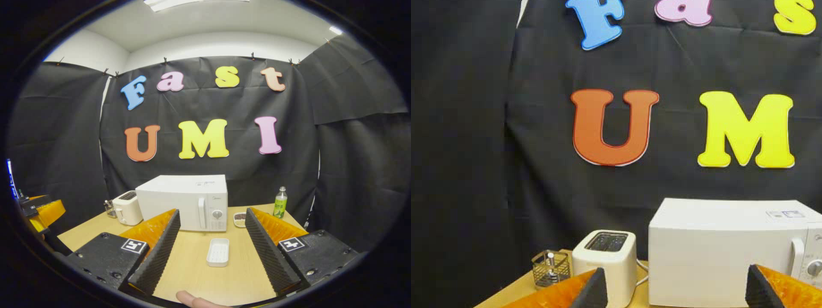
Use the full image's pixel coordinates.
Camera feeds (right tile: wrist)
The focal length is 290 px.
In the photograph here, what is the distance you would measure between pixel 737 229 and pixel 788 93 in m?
0.664

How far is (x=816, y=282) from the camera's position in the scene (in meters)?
0.448

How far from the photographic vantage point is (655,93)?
0.964 meters

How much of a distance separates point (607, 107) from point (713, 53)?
0.437 m

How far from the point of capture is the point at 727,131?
90.3 centimetres

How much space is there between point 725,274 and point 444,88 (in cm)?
94.1

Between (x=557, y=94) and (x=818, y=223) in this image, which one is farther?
(x=557, y=94)

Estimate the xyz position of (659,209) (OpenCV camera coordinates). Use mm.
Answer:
(97, 149, 652)

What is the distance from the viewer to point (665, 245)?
52.4cm

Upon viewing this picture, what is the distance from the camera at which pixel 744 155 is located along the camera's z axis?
885mm

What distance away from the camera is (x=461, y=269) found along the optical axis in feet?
2.580

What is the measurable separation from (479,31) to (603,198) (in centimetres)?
79.3

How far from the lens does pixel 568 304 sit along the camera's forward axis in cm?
11.2

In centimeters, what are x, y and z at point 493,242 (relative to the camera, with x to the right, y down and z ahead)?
(-44.9, 34.4, 91.0)

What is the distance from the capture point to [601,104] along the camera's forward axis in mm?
986

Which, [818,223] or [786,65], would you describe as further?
[786,65]

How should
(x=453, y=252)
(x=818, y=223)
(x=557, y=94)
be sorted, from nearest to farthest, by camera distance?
1. (x=818, y=223)
2. (x=453, y=252)
3. (x=557, y=94)

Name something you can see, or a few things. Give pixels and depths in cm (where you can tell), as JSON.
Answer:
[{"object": "small wire basket", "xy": [550, 267]}, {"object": "shut microwave", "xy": [731, 252], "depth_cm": 49.2}]
